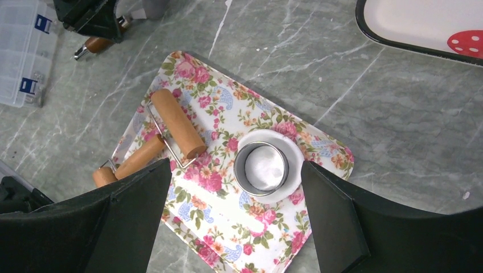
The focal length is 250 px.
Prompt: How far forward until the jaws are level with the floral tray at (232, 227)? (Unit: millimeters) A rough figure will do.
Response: approx. 31 mm

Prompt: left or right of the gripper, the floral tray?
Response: left

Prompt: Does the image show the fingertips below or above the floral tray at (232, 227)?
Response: above

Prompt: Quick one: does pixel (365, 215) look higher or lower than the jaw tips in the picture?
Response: lower

